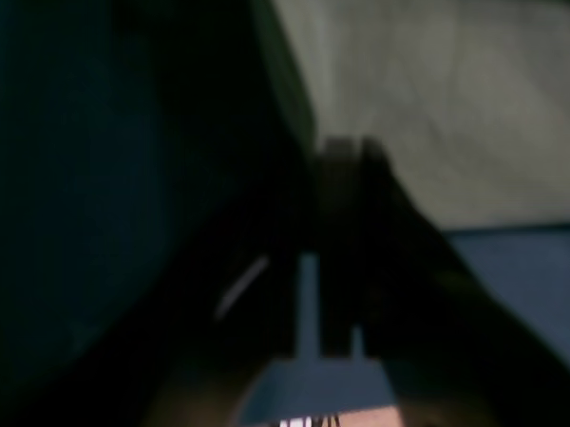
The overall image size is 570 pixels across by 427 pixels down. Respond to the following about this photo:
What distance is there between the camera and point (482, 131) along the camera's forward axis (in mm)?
132

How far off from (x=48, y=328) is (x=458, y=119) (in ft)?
0.344

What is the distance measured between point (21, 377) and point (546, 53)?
147 millimetres

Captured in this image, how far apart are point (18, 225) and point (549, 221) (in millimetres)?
132

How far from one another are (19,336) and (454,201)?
0.337ft

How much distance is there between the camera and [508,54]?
132 millimetres

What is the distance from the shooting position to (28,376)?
0.342 ft

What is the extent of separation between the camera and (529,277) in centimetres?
14.2

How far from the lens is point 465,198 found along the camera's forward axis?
0.133 m

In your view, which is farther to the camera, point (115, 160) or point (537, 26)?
point (537, 26)

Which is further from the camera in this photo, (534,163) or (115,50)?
(534,163)

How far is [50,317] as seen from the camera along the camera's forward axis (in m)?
0.104

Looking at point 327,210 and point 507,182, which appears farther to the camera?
point 507,182

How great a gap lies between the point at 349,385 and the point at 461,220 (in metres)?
0.051

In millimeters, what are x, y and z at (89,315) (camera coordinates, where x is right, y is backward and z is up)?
(-38, -106, -20)

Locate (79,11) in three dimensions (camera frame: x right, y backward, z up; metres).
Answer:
(-0.038, -0.099, 0.037)

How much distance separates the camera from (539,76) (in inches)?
5.32

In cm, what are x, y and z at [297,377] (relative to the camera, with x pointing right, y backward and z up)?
(0.3, -11.9, -3.8)

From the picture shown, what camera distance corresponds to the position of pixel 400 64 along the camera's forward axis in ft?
0.410

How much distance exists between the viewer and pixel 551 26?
0.443 feet

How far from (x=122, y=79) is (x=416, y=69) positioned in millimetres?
69
